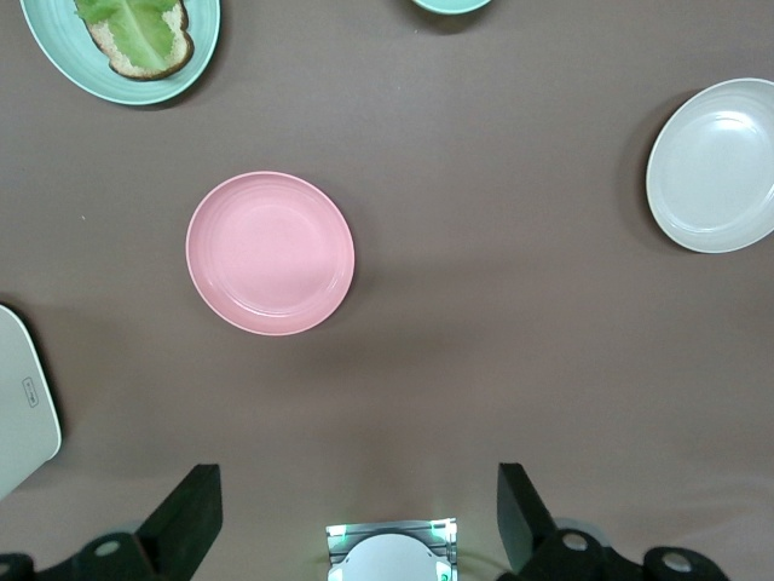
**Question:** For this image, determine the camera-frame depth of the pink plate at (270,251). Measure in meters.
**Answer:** 0.574

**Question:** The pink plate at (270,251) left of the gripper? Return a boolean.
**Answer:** True

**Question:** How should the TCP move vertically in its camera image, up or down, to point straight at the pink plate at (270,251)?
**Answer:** up

